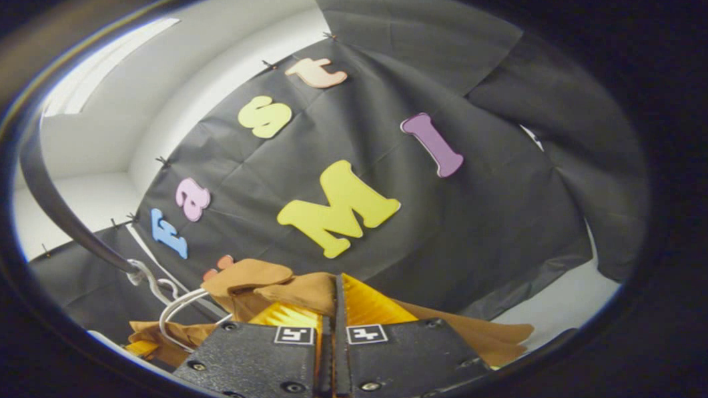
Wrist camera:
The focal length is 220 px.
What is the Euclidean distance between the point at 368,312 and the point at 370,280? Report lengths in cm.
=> Around 87.7 centimetres
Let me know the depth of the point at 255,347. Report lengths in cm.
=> Around 5.5 centimetres
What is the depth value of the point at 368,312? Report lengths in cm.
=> Around 9.6 centimetres
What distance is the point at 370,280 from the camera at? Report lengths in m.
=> Around 0.903 metres
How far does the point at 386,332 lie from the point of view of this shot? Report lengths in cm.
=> Around 7.2 centimetres
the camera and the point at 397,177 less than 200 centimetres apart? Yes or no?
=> Yes
